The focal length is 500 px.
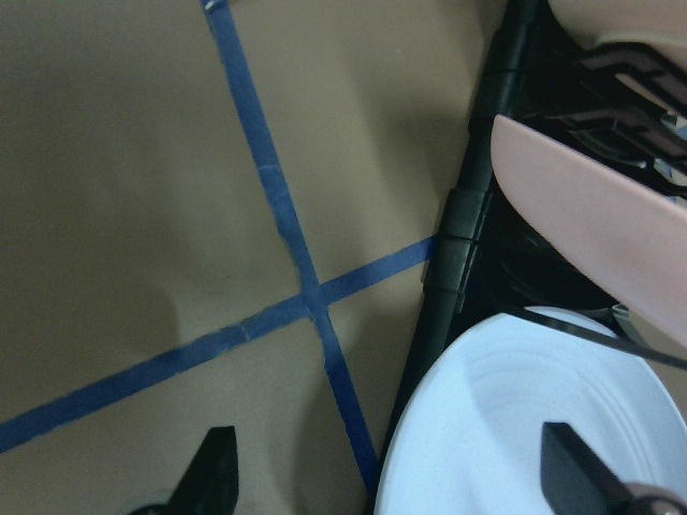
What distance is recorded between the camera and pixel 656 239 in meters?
0.114

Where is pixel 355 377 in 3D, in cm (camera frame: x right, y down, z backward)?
(0.4, 5.2, -22.1)

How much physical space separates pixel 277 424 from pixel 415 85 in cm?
15.9

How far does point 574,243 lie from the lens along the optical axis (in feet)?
0.447

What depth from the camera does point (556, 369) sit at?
0.246m

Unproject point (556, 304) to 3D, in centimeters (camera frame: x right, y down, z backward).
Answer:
(9.7, 2.1, -23.1)

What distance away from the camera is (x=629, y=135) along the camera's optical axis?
201 mm

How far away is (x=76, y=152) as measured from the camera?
0.551ft

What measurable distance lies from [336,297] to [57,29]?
0.139 m

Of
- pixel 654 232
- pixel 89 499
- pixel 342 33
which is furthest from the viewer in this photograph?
pixel 342 33

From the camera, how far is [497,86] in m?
0.228

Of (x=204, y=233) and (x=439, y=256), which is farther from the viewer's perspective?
(x=439, y=256)

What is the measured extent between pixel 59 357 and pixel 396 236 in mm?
140

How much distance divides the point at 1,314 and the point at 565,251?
17.7 cm

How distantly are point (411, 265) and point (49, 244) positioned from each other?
0.473 ft

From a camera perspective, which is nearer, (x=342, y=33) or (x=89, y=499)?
(x=89, y=499)

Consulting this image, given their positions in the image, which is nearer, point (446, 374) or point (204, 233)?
point (204, 233)

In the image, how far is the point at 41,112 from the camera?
16.3 centimetres

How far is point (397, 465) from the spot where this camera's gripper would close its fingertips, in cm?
4.5

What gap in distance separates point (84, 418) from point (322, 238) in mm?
110

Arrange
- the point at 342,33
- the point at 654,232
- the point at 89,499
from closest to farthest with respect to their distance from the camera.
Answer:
the point at 654,232, the point at 89,499, the point at 342,33

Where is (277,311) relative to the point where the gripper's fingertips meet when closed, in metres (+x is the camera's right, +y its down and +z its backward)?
(-0.041, -0.036, -0.043)

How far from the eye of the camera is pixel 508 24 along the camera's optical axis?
23.2 cm

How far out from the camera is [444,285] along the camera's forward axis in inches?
8.67

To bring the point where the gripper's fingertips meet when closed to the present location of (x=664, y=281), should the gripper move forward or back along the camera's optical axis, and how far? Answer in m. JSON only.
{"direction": "back", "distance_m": 0.045}

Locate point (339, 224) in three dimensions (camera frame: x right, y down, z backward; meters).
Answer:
(-0.003, -0.015, -0.212)

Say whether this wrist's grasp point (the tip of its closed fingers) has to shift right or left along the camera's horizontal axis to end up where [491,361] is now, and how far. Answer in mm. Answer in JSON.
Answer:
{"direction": "right", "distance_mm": 54}
